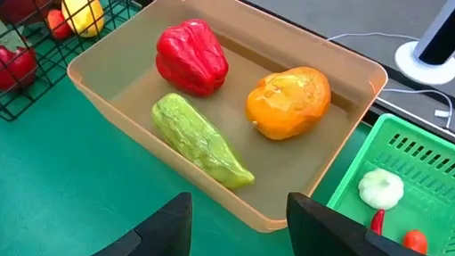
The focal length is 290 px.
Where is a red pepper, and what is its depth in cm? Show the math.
Position in the image: (192, 58)
Endpoints: (170, 27), (211, 94)
Apparent span = √((211 - 170)² + (94 - 27)²) = 79 px
Physical span ≈ 7.9 cm
Depth = focal length · physical span / apparent span = 290 · 7.9 / 79 = 29.0 cm
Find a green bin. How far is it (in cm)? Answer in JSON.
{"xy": [434, 193], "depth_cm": 26.4}
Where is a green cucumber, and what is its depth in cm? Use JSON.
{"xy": [201, 141], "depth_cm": 25.5}
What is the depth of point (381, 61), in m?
1.51
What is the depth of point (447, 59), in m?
1.39
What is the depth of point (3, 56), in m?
0.30
